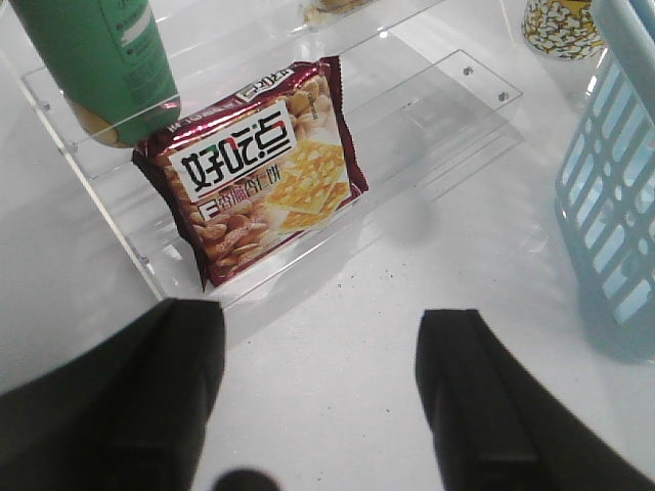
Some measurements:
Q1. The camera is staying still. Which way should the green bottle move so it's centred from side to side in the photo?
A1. Right.

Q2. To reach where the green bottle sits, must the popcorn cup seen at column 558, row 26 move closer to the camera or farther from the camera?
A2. Closer.

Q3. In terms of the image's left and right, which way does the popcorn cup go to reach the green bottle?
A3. Left.

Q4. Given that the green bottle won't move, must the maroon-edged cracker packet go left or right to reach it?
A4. Left.

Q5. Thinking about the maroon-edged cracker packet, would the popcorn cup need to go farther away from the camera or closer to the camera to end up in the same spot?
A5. Closer.

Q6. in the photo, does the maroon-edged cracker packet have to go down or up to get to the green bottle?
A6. Up.

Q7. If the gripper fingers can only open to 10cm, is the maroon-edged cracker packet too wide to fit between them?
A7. Yes.

